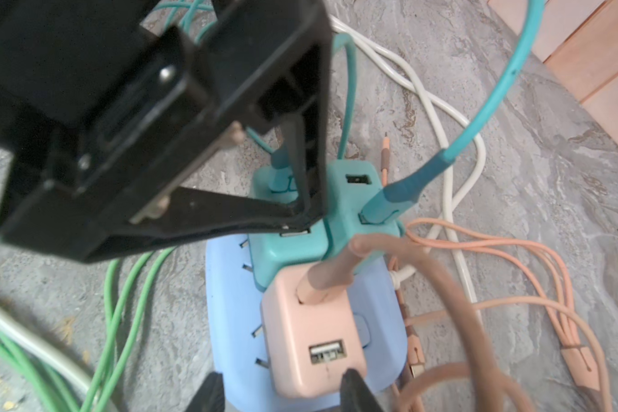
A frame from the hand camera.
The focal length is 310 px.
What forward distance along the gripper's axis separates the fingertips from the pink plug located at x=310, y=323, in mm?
21 mm
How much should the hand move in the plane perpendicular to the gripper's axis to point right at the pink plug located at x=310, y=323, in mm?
12 mm to the right, then 3 mm up
